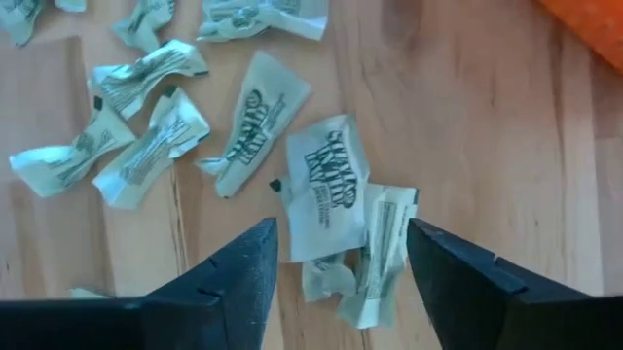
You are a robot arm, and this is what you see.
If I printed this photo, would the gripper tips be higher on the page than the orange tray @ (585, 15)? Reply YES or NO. NO
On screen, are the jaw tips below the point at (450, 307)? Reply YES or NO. NO
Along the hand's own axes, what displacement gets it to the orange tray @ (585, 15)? 0.083 metres right, then 0.070 metres up, then 0.027 metres forward
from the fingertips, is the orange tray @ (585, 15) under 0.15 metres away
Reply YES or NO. YES
